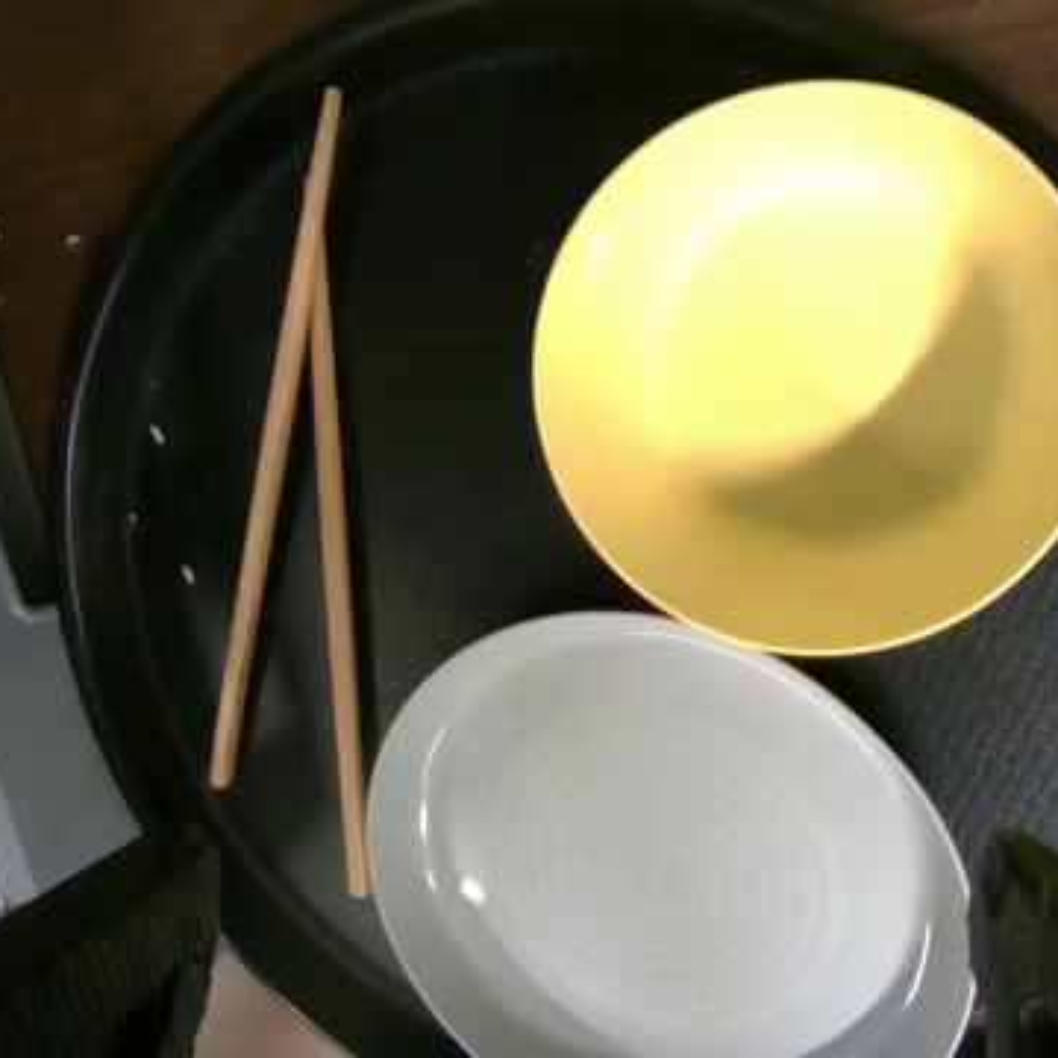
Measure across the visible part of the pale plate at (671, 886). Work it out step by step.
Actual size ~ 17.9 cm
Opposite edges: (368, 836), (947, 836)
Apparent size = 947 - 368 = 579 px
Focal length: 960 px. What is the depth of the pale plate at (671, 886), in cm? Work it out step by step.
Depth = focal length * actual size / apparent size = 960 * 17.9 / 579 = 29.7 cm
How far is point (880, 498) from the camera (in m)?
0.240
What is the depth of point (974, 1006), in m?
0.266
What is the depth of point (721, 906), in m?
0.288
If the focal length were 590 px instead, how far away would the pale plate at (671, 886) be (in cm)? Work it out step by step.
Depth = focal length * actual size / apparent size = 590 * 17.9 / 579 = 18.2 cm
